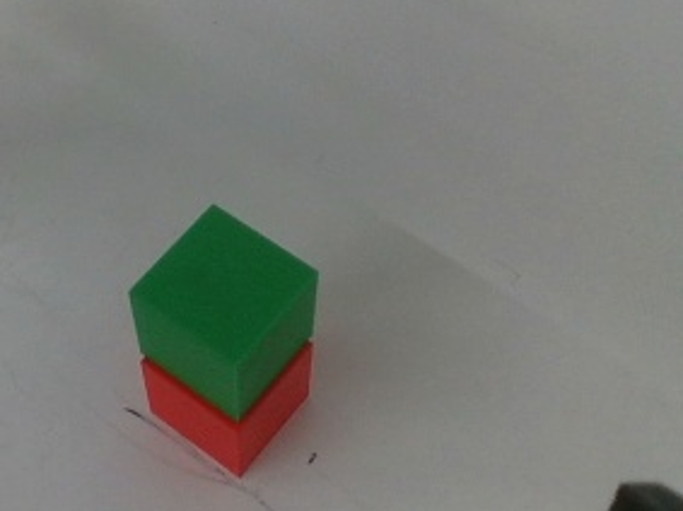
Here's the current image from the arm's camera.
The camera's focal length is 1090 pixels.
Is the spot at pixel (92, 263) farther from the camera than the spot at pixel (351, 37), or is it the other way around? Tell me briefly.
The spot at pixel (351, 37), by depth.

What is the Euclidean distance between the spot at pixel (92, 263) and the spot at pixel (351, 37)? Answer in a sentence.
My estimate is 19.5 cm.

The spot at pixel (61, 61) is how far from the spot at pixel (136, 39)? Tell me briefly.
4.2 cm or so.

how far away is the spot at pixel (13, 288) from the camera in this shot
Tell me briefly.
Approximately 50.2 cm.

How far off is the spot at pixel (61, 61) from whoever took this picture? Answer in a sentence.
Its depth is about 57.4 cm.

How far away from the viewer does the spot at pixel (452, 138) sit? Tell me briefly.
56.9 cm.

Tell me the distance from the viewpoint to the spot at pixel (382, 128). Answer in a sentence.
Its depth is about 56.7 cm.

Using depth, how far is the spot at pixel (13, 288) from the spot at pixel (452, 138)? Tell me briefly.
About 23.3 cm.

